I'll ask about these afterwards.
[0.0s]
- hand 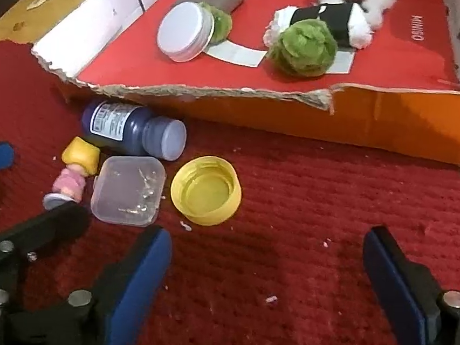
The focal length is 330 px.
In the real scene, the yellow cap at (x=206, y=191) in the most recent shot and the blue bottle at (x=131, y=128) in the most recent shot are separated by five centimetres, point to point.
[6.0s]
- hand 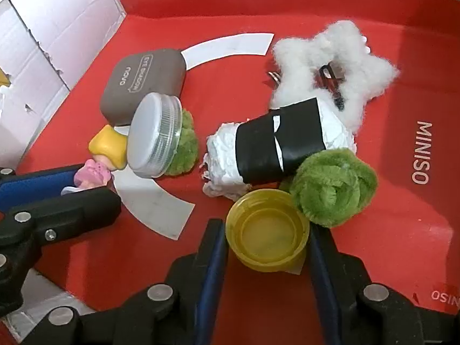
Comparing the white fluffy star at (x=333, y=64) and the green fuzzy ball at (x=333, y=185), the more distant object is the white fluffy star.
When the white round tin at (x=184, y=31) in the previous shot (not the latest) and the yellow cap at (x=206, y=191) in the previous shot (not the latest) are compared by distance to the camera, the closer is the yellow cap.
